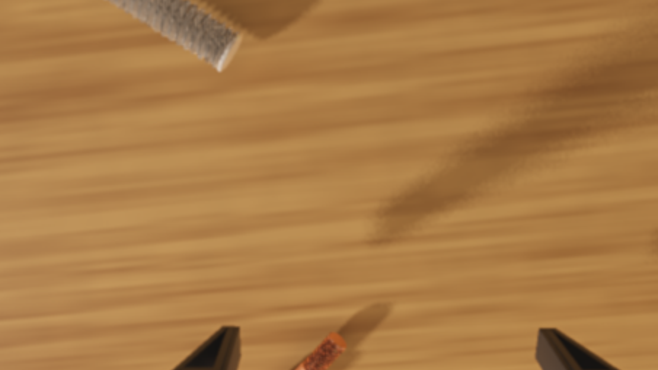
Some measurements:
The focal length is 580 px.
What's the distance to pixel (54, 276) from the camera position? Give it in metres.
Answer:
0.155
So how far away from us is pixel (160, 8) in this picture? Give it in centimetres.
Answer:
12.2
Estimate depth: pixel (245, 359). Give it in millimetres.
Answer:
160
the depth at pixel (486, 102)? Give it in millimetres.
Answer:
137
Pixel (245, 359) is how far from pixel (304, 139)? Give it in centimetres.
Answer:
6.5
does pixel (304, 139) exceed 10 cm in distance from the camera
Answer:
yes
